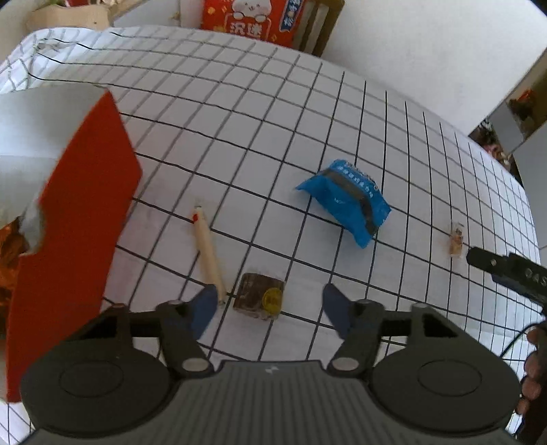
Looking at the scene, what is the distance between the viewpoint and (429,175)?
290mm

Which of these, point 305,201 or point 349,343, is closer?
point 349,343

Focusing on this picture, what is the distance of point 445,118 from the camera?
0.903 metres

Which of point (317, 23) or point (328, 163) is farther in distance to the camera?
point (317, 23)

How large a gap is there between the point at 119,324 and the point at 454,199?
0.380 meters

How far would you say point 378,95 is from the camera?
335mm

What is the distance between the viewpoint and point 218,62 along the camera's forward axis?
0.303 m

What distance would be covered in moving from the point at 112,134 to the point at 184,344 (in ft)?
0.519

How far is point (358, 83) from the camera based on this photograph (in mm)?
337

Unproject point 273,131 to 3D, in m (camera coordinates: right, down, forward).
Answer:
(0.002, -0.105, 0.267)

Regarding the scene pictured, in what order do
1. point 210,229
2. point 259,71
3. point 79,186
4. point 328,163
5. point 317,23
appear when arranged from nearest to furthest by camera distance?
point 79,186
point 210,229
point 328,163
point 259,71
point 317,23

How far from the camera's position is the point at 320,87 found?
0.313m

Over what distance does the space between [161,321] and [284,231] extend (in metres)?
0.158

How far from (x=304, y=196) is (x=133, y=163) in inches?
6.38

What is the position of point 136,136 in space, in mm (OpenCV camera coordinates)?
(-147, -99, 237)

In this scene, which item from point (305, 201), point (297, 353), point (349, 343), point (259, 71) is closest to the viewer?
point (349, 343)

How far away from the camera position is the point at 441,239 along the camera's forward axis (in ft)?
0.841

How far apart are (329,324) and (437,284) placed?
0.139 meters

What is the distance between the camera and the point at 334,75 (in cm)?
33.2

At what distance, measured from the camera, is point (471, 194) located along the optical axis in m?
0.299

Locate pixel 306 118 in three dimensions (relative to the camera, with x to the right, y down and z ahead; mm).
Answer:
(41, -129, 283)

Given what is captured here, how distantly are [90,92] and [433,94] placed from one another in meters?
1.181

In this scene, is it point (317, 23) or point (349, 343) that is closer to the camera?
point (349, 343)
